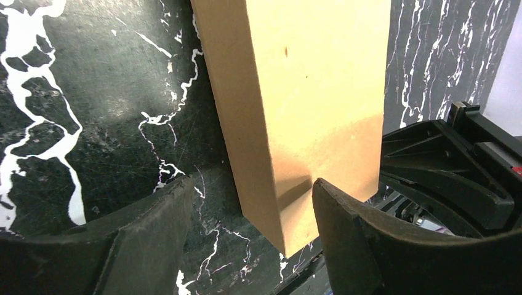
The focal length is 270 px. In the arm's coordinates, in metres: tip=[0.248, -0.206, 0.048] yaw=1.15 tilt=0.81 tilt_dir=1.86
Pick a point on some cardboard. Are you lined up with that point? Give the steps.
Cardboard: at (294, 51)
Spot straight below the gripper: (251, 181)
Error right in the image: about 0.008 m
Error up in the image: about 0.069 m
Image right, in the arm's axes = (cos(yaw), sin(yaw)) = (cos(1.15), sin(1.15)) = (0.408, 0.913)
Image up, in the arm's axes = (-sin(yaw), cos(yaw)) = (-0.913, 0.408)
Move = error right * image right + error up * image up = 0.008 * (0.408, 0.913) + 0.069 * (-0.913, 0.408) = (-0.060, 0.035) m
Goal = tip + move = (0.248, -0.206) + (-0.060, 0.035) = (0.188, -0.171) m
Distance to move = sqrt((-0.060)^2 + 0.035^2) = 0.069 m
Lined up (within 0.02 m)? 0.069 >= 0.02, so no
